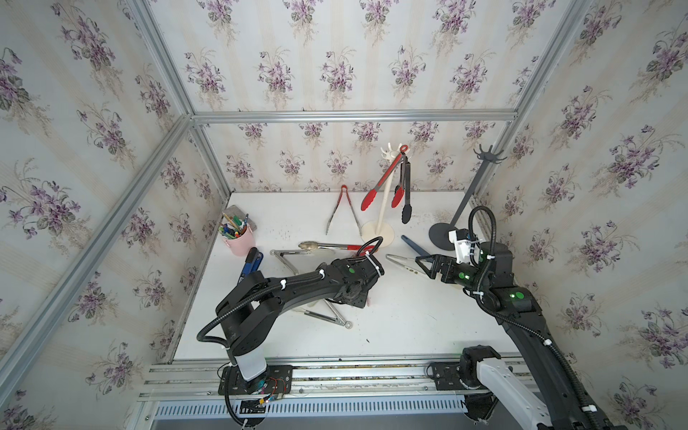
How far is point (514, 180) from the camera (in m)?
1.037
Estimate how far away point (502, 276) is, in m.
0.572
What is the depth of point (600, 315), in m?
0.705
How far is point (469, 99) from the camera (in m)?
0.963
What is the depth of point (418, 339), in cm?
82.5
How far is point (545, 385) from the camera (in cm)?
44.5
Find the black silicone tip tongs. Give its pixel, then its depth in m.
(407, 211), 0.877 m
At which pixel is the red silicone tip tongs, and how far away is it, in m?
(370, 195), 0.839 m
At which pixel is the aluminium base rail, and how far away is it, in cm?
(398, 386), 73.9 cm
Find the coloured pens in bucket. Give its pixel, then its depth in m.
(233, 227), 0.976 m
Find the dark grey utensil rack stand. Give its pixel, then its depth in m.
(439, 232), 1.100 m
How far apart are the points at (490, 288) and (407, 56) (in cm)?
74.8
